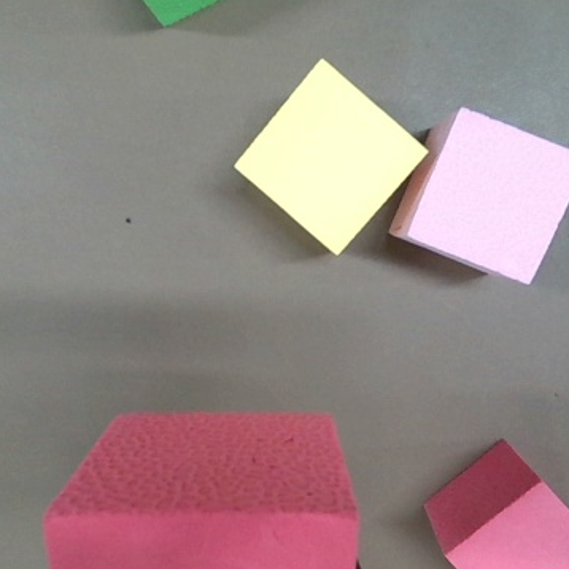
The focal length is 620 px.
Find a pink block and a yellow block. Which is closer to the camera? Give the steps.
Pink block: pixel (201, 534), depth ≈ 11.7 cm
Yellow block: pixel (332, 158), depth ≈ 27.1 cm
Comparison: 11.7 < 27.1
Closer: pink block
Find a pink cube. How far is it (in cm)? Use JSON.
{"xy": [504, 528], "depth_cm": 29.0}
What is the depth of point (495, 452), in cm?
33.7
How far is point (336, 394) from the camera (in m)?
0.348
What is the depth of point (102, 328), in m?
0.355
